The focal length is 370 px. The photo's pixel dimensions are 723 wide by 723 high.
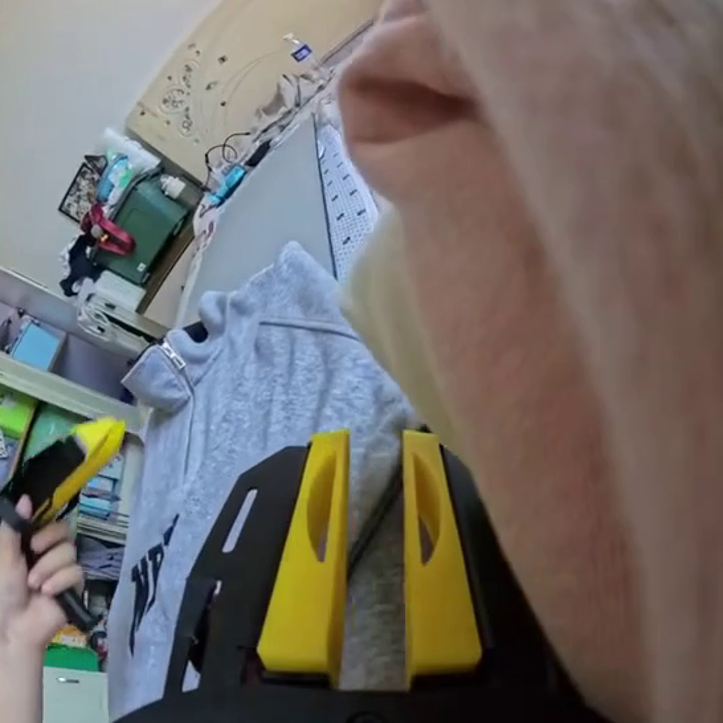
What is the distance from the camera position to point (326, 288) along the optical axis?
46.6 cm

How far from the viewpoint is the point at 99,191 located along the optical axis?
2253 mm

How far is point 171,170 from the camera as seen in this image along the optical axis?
2497mm

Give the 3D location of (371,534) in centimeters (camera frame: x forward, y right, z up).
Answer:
(25.4, 0.6, -12.5)

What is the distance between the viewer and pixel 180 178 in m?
2.511

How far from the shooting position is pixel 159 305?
242.3 cm

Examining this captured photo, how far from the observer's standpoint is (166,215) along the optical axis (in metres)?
2.396

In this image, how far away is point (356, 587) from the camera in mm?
240

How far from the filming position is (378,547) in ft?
0.818

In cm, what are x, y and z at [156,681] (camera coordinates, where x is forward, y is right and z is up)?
(33.4, -28.7, -40.2)

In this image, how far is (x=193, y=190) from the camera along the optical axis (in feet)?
8.345
